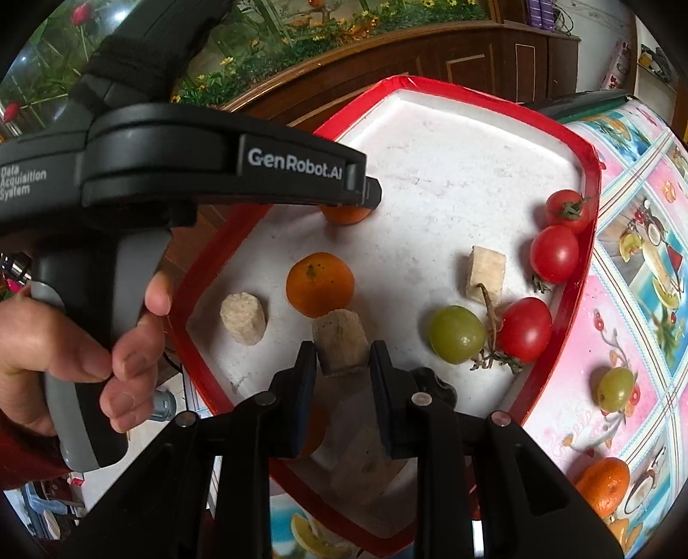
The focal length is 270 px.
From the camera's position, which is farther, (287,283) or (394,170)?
(394,170)

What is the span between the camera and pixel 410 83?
0.624 feet

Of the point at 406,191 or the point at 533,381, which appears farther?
the point at 406,191

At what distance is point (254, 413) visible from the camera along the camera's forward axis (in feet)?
0.228

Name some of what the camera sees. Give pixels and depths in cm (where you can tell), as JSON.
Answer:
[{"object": "orange", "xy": [604, 488]}, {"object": "counter", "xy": [637, 267]}, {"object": "green grape", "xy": [457, 334], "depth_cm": 10.3}]

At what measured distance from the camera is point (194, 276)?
0.532 ft

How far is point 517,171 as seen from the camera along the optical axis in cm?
14.8

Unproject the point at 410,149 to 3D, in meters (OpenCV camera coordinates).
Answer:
(0.054, -0.104, 0.182)

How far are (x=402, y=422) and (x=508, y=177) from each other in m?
0.172

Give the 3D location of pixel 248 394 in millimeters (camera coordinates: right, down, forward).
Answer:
(-55, 66, 141)

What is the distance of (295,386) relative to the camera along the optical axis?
3.40 inches

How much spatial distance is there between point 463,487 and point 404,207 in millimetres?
153

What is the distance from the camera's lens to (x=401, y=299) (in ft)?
0.454

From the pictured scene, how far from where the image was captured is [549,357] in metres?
0.085

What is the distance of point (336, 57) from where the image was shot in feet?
1.787

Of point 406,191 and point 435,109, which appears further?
point 435,109

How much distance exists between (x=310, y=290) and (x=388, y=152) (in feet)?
0.434

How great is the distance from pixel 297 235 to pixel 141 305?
11.9cm
